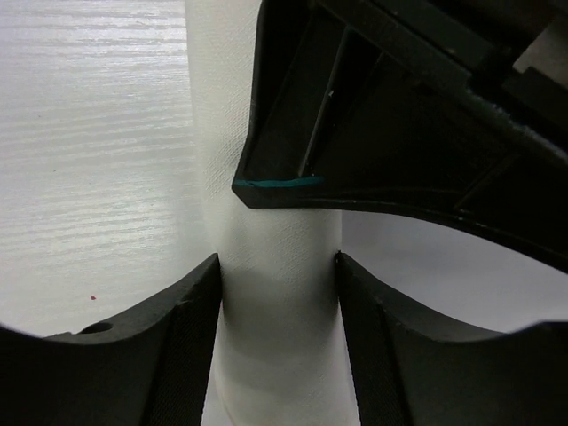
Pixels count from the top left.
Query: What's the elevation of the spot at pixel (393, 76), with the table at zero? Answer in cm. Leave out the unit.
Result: 7.8
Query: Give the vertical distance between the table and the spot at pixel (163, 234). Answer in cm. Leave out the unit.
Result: 0.0
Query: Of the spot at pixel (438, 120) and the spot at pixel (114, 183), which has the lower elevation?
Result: spot at pixel (114, 183)
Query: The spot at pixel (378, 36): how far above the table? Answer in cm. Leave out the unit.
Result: 9.0
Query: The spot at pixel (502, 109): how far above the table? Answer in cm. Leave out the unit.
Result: 10.1
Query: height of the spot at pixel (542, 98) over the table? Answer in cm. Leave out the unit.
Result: 10.3
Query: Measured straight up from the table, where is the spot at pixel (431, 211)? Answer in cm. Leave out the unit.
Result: 8.7
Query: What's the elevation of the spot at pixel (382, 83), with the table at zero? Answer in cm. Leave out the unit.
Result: 7.6
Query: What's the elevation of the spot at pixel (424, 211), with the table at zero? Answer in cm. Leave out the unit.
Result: 8.5
